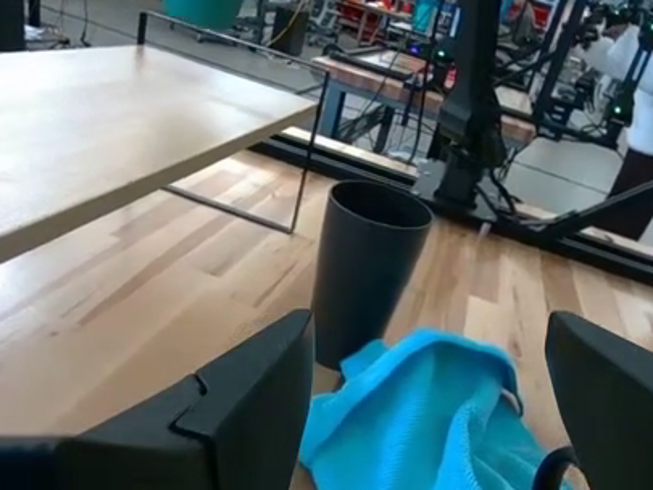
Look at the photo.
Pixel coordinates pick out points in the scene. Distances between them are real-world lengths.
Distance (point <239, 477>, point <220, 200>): 58.4 centimetres
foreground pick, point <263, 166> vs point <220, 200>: point <220, 200>
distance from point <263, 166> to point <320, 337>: 42.1 centimetres
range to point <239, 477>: 7.0 centimetres
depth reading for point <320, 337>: 40.5 centimetres
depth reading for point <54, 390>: 34.0 centimetres
